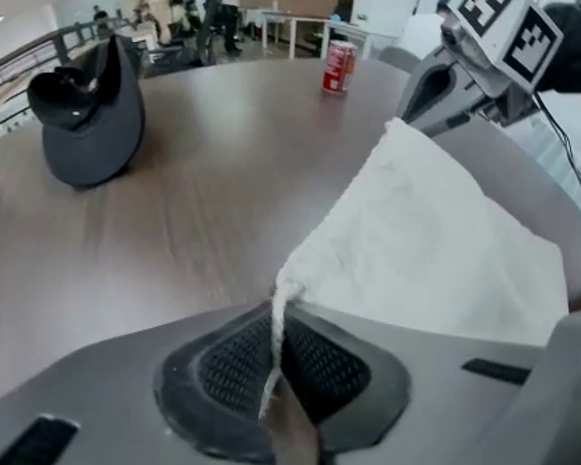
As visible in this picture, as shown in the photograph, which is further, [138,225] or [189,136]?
[189,136]

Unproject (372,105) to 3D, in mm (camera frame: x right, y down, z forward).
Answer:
(150, -221, 322)

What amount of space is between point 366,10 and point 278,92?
3.16 m

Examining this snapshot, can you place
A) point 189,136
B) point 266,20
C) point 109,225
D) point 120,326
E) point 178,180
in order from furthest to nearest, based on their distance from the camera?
point 266,20 > point 189,136 > point 178,180 > point 109,225 > point 120,326

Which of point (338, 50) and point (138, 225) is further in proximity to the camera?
point (338, 50)

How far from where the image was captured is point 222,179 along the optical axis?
18.9 cm

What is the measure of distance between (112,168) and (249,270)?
0.18 m

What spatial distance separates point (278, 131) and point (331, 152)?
0.07 metres

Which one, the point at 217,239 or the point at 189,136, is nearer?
the point at 217,239

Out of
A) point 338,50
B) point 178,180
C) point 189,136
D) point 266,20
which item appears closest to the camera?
point 178,180

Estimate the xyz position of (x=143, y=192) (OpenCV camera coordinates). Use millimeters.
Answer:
(-140, -35, 171)

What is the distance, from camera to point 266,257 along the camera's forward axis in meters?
0.15

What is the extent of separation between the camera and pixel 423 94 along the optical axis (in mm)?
185

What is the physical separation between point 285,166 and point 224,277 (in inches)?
4.93

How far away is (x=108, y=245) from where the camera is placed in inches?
5.46

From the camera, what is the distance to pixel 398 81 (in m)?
0.44

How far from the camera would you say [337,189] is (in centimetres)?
19.8

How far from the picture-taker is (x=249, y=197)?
0.596ft

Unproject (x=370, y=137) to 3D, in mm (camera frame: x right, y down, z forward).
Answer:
(111, -125, 258)

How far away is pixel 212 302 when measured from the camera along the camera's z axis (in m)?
0.13

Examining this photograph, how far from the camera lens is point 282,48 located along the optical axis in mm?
3333

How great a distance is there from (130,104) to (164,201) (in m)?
0.10

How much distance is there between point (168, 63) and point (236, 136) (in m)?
1.68
